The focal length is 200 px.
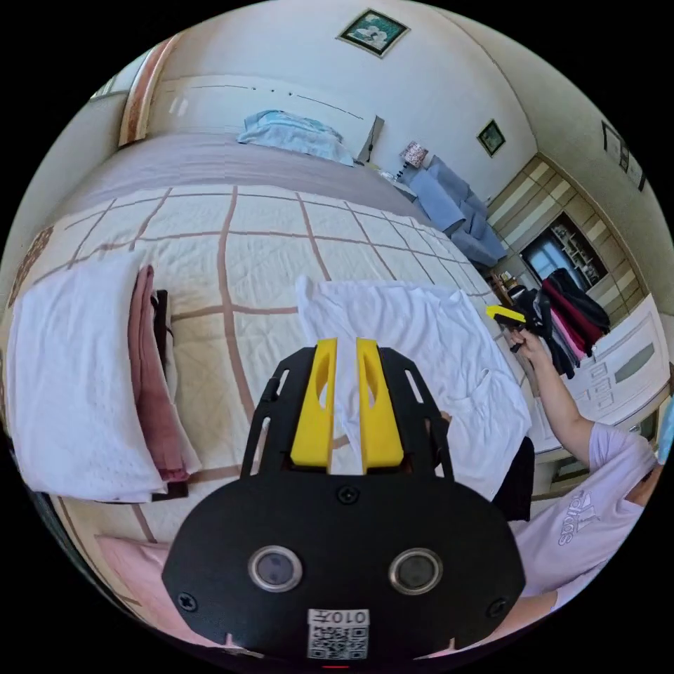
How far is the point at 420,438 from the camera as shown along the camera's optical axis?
0.065 meters

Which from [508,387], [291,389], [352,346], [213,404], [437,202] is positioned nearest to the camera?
[291,389]

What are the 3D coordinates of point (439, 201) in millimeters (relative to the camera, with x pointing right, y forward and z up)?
(1088, 1614, 1516)

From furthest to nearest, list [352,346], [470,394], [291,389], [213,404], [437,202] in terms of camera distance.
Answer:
[437,202], [470,394], [352,346], [213,404], [291,389]

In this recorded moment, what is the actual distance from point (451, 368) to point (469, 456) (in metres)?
0.205

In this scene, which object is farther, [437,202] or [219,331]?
[437,202]

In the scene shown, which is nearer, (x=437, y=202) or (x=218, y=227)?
(x=218, y=227)

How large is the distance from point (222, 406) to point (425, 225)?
1255 mm

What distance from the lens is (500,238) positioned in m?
2.776

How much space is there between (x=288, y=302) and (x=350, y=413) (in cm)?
20.6

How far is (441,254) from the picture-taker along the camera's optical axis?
32.11 inches

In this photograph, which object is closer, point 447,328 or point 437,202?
point 447,328

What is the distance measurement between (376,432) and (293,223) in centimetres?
52.2

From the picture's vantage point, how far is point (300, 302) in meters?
0.334

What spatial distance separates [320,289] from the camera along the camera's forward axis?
0.369 metres

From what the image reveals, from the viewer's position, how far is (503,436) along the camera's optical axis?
1.253ft

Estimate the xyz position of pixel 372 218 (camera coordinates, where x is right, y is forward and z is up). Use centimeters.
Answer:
(13.3, 67.0, 48.5)

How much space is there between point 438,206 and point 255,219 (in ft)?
7.006

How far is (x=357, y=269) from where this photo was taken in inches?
17.86

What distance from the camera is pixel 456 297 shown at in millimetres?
634

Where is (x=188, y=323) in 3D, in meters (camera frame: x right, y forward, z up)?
(-0.215, 0.233, 0.029)

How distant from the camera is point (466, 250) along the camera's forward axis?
208.0 centimetres
